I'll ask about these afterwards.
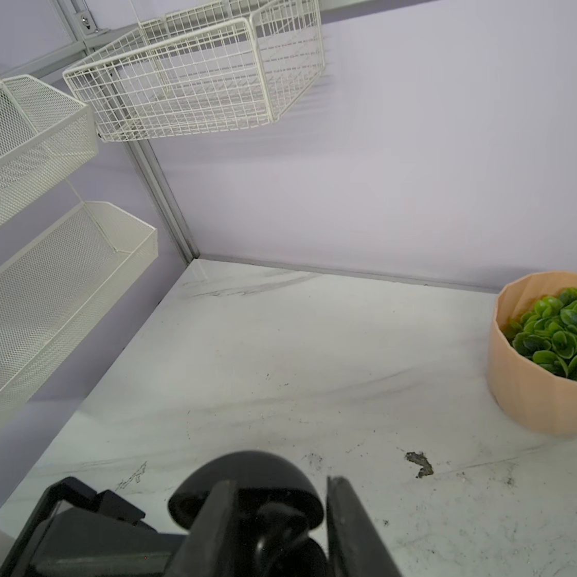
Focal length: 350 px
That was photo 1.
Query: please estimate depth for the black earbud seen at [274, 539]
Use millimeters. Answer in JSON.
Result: {"answer_mm": 95}
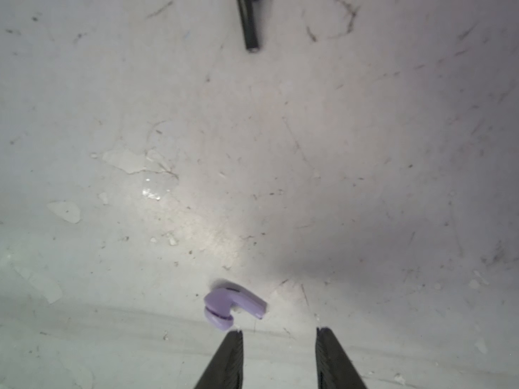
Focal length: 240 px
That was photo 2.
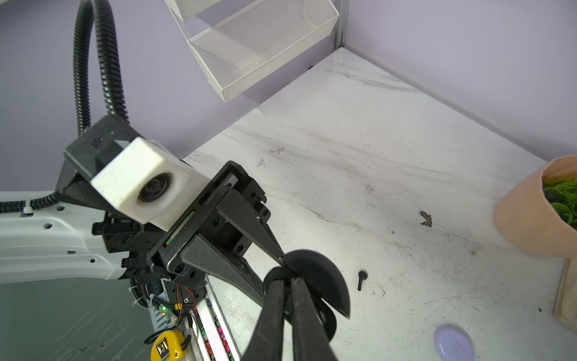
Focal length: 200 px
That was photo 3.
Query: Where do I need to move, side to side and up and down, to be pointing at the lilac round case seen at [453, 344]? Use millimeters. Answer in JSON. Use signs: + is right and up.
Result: {"right_mm": 260, "up_mm": -270}
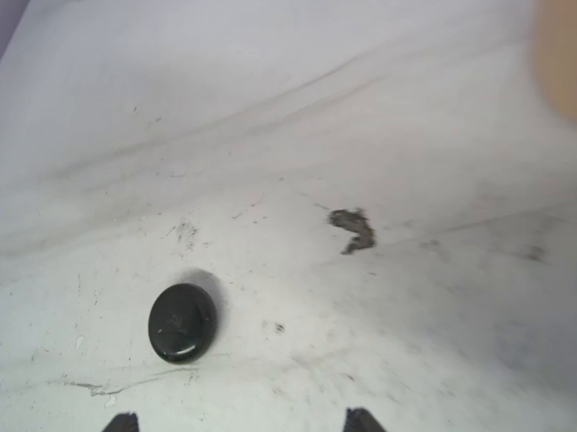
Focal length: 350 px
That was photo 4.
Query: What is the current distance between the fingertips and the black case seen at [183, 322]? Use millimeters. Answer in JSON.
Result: {"answer_mm": 135}
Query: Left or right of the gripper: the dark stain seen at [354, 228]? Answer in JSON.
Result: {"answer": "right"}
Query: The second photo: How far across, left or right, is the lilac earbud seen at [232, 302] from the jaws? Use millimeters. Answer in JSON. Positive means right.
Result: {"right_mm": -23}
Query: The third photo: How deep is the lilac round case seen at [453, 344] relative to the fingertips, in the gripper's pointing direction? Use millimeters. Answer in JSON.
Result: {"answer_mm": 103}
